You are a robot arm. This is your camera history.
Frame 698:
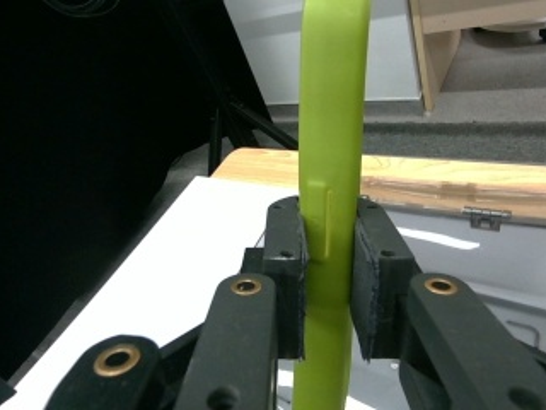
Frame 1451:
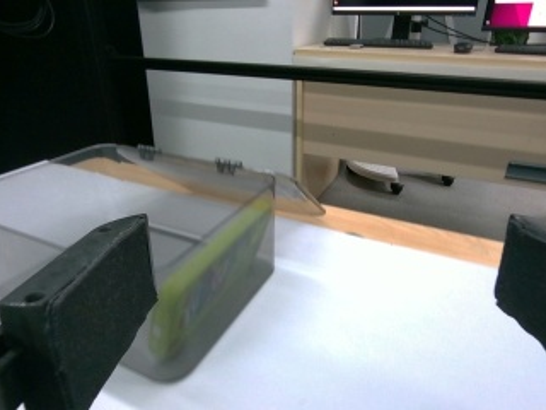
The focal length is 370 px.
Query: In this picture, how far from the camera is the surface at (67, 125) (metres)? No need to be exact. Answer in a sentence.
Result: In this image, the depth of the surface at (67, 125) is roughly 1.6 m.
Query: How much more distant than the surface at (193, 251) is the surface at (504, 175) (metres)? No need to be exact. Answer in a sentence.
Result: The front-to-back separation from the surface at (193, 251) back to the surface at (504, 175) is 1.0 m.
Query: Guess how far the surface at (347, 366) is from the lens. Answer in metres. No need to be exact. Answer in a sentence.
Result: The picture puts the surface at (347, 366) at a depth of 0.3 m.
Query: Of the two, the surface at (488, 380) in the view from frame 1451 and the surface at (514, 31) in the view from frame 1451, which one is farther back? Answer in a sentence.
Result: Of the surface at (488, 380) in the view from frame 1451 and the surface at (514, 31) in the view from frame 1451, the one with the larger depth is the surface at (514, 31) in the view from frame 1451.
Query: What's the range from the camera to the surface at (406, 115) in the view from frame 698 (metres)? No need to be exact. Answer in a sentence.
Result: From where the picture was taken, the surface at (406, 115) in the view from frame 698 is about 1.5 m away.
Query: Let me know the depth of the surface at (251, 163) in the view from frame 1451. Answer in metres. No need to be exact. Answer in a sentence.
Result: The surface at (251, 163) in the view from frame 1451 is at a depth of 1.7 m.
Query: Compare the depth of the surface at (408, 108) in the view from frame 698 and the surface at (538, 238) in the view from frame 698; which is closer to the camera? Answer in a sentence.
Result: Comparing the surface at (408, 108) in the view from frame 698 and the surface at (538, 238) in the view from frame 698, the smaller distance from the camera belongs to the surface at (538, 238) in the view from frame 698.
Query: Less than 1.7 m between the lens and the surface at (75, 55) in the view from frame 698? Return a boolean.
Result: true
